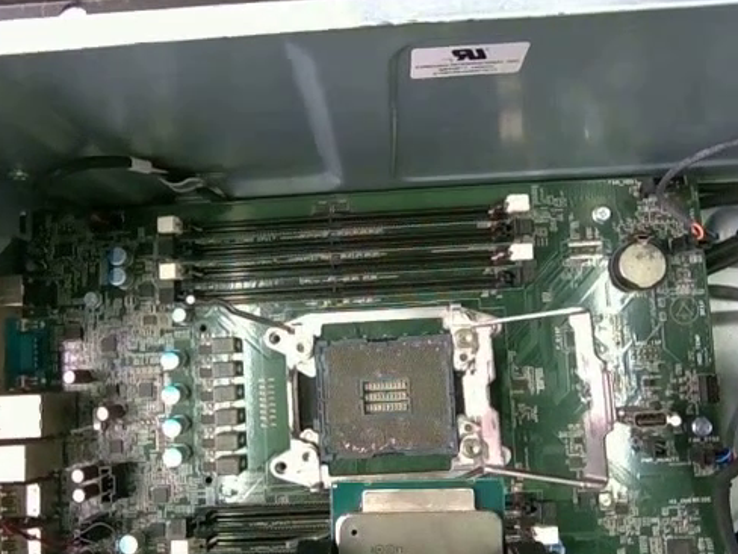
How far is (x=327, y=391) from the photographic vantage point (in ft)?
0.842

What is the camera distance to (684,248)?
0.257m

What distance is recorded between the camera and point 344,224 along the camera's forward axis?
0.267 metres

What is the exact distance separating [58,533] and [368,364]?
15.1 cm

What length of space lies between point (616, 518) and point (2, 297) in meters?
0.273

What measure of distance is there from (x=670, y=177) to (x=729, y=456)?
11.3 cm

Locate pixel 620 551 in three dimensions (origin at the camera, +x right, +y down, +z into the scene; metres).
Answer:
(0.107, 0.116, 0.246)

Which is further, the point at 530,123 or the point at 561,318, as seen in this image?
the point at 561,318

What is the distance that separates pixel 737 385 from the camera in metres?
0.266

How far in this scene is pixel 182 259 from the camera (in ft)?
0.846

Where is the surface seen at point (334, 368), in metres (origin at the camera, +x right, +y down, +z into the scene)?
(-0.015, 0.040, 0.258)

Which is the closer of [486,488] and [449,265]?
[486,488]

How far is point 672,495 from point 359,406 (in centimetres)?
13.9

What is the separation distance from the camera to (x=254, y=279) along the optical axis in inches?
10.47

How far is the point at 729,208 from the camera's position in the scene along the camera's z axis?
0.280 metres

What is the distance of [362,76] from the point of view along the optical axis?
16.7 centimetres

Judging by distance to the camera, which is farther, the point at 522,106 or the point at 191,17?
the point at 522,106

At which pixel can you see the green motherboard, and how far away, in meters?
(664, 409), 0.253 meters
